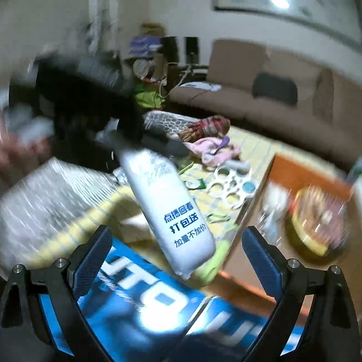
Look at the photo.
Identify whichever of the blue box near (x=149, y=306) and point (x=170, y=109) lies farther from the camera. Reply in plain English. Point (x=170, y=109), it's more distant.
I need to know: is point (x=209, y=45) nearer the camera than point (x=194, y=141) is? nope
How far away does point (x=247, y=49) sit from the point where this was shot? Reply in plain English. About 1156 mm from the camera.
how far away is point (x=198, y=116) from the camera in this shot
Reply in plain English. About 1182 mm from the camera.
